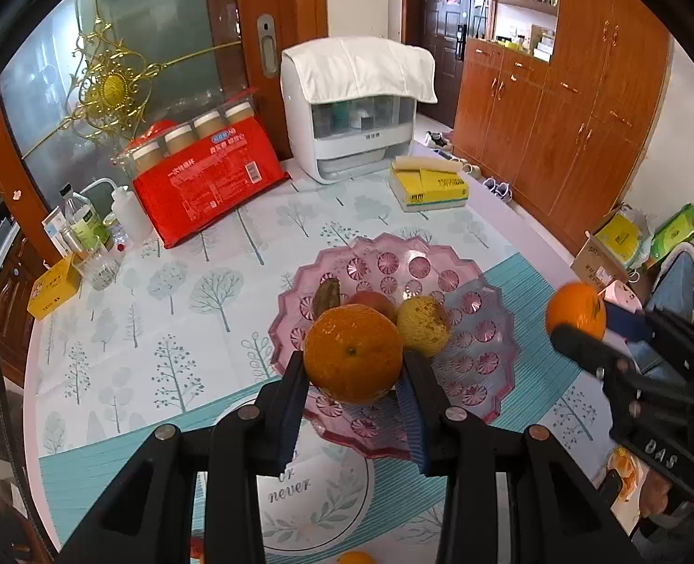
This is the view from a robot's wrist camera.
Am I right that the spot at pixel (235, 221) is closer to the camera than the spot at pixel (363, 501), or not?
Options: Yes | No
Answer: No
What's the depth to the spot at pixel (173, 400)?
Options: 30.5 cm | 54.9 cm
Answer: 30.5 cm
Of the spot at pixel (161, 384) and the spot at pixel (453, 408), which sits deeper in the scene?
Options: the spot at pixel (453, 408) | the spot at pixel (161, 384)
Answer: the spot at pixel (161, 384)
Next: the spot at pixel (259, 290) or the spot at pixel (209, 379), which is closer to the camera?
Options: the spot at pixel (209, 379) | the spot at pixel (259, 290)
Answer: the spot at pixel (209, 379)
